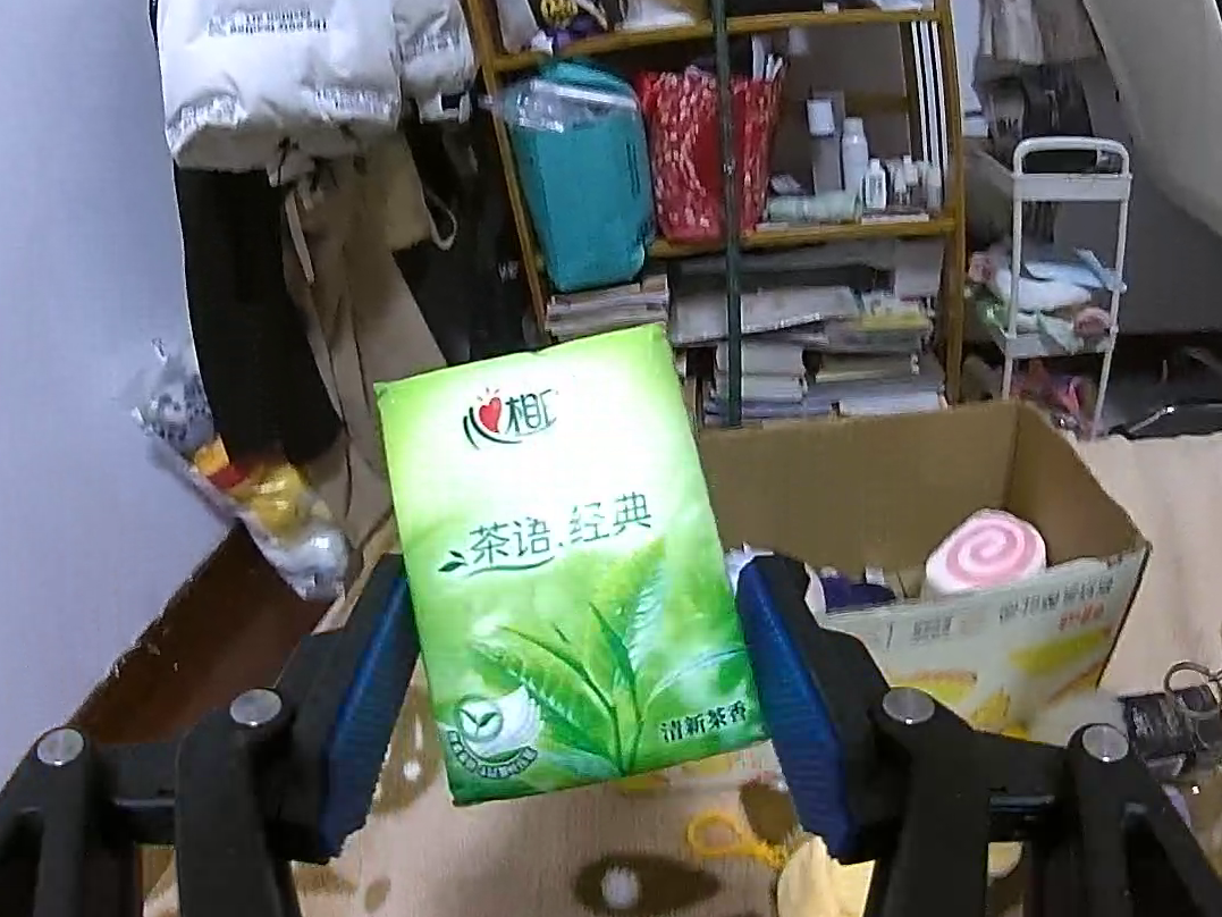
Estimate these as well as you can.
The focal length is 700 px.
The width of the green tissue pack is 0.05 m.
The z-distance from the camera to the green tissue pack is 0.10 m.
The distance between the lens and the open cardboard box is 0.22 m.
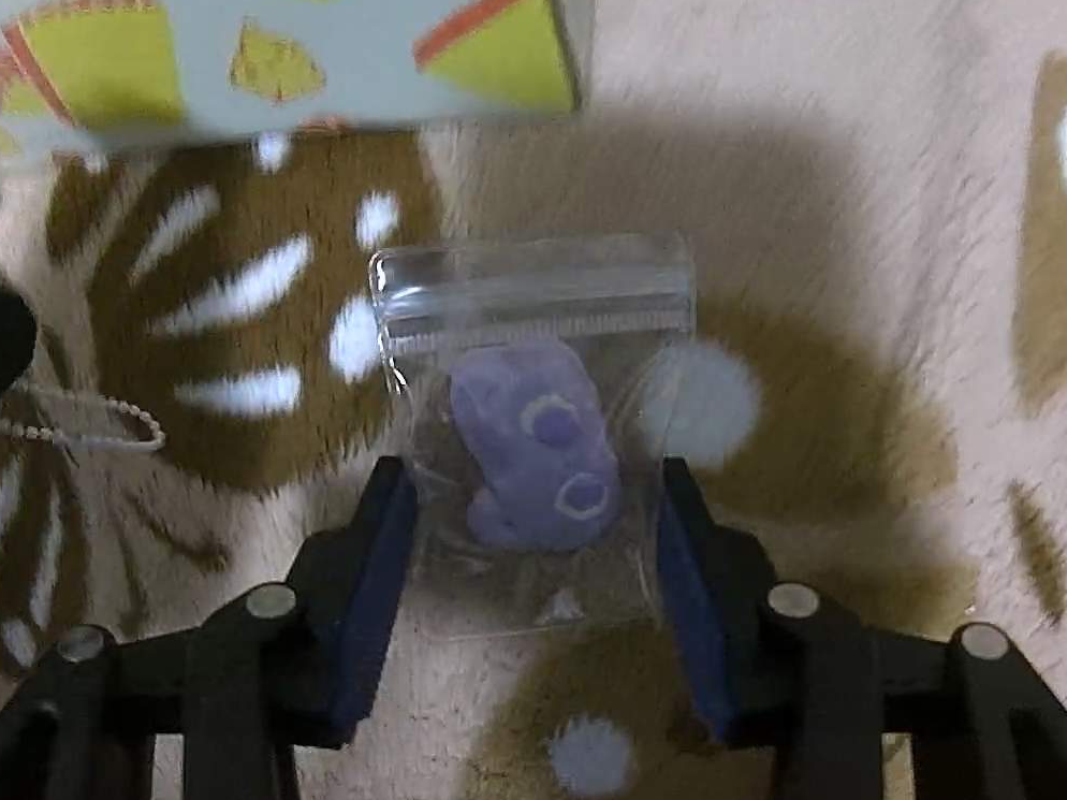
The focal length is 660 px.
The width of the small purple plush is 0.03 m.
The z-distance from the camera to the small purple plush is 0.13 m.
